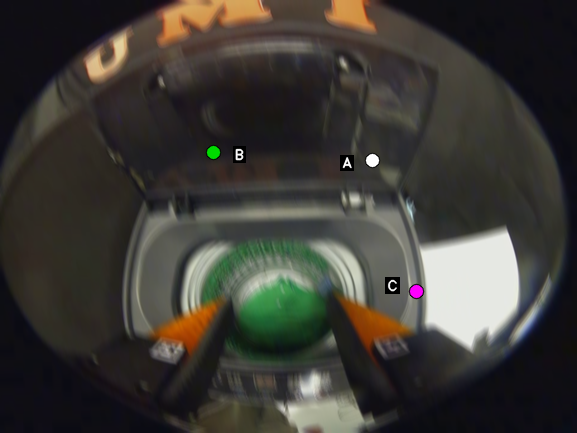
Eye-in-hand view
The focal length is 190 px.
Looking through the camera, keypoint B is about 24 cm away.
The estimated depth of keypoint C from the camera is 21 cm.
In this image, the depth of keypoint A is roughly 27 cm.
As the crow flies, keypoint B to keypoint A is 24 cm.
